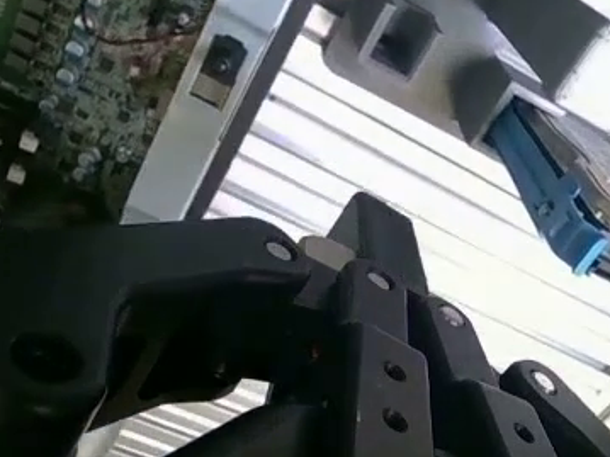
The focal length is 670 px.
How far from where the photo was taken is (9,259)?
83mm

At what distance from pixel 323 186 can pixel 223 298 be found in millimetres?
292

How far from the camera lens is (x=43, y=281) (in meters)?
0.082

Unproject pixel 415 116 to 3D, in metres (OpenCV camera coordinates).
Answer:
(0.061, -0.061, 0.367)

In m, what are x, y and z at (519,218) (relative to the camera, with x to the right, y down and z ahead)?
(0.129, -0.006, 0.397)

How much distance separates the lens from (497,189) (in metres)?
0.388

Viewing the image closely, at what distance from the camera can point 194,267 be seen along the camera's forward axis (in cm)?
9.7

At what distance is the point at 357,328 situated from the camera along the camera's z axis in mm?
97

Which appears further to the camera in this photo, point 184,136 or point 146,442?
point 146,442

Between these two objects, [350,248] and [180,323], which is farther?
[350,248]

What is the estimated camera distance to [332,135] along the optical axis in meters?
0.374

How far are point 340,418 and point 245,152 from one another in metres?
0.311

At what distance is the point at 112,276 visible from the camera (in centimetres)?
8.9

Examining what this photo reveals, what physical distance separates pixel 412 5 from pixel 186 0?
0.107m

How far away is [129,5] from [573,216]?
0.724 feet

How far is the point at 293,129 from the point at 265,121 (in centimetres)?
1.5

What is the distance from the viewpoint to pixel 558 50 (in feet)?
0.753

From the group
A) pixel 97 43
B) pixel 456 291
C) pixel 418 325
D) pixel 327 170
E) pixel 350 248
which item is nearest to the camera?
pixel 418 325

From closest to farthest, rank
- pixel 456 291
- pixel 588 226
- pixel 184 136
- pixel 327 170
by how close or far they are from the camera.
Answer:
pixel 184 136, pixel 588 226, pixel 327 170, pixel 456 291

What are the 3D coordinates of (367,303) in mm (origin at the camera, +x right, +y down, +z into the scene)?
(10, 12, 109)

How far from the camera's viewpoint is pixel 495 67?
1.100ft

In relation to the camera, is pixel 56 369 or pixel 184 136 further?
pixel 184 136

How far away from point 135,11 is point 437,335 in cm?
26.0
